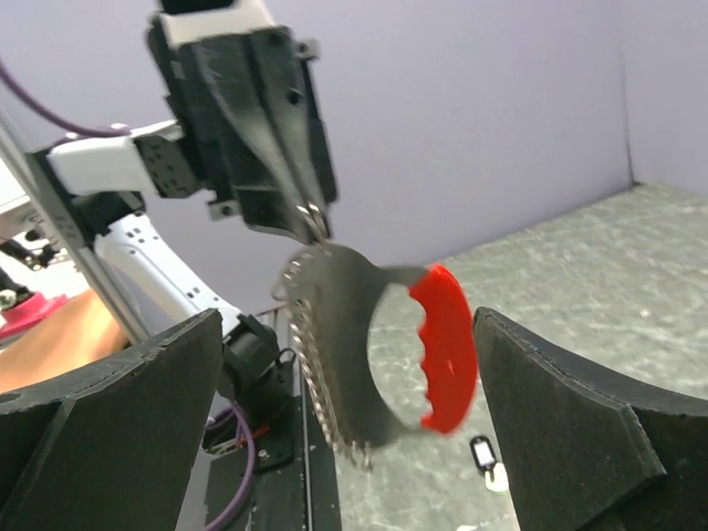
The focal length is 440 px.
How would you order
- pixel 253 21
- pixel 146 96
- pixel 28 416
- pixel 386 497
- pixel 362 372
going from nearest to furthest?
1. pixel 28 416
2. pixel 362 372
3. pixel 253 21
4. pixel 386 497
5. pixel 146 96

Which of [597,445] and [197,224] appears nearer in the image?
[597,445]

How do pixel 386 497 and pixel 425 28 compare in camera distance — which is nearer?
pixel 386 497

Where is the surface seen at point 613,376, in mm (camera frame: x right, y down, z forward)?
(51, 23, 87)

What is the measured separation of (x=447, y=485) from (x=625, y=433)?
433 mm

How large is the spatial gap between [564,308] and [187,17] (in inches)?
22.74

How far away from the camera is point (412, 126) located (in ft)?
2.547

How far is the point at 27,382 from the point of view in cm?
80.0

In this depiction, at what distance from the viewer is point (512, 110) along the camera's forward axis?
0.794 meters

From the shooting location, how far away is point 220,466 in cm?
55.7

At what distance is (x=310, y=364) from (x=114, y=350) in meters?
0.852

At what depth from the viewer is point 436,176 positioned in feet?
2.692

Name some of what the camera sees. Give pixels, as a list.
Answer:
- keyring (337, 332)

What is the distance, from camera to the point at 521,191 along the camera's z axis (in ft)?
2.829

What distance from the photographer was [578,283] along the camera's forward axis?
25.79 inches

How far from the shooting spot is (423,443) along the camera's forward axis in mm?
497

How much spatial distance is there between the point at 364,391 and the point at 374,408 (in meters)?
0.011

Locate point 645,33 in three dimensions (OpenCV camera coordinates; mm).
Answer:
(478, -387, 726)
